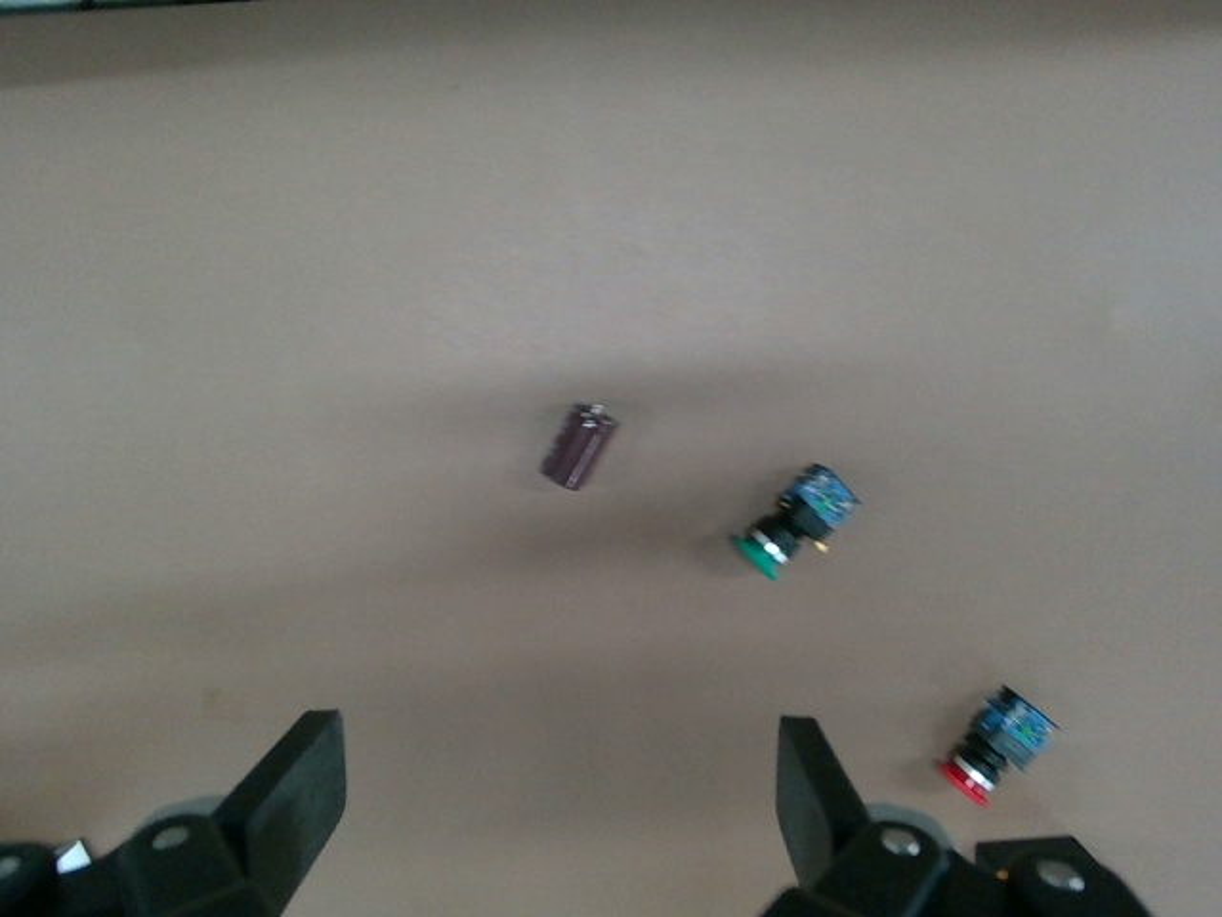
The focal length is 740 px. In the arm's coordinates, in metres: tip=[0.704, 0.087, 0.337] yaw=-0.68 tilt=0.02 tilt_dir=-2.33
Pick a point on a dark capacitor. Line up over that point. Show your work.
Dark capacitor: at (583, 438)
Where the gripper would land: (595, 481)
Offset right in the image ~ -0.007 m
Offset up in the image ~ 0.031 m
Image right, in the arm's axes = (cos(yaw), sin(yaw)) = (cos(-0.68), sin(-0.68)) = (0.778, -0.629)
Image up, in the arm's axes = (-sin(yaw), cos(yaw)) = (0.629, 0.778)
Move = offset right * image right + offset up * image up = -0.007 * (0.778, -0.629) + 0.031 * (0.629, 0.778) = (0.014, 0.029) m
Target = tip + move = (0.704, 0.087) + (0.014, 0.029) = (0.718, 0.116) m
Distance to move = sqrt(0.014**2 + 0.029**2) = 0.032 m
Lined up before the move (within 0.02 m)? 0.032 >= 0.02, so no
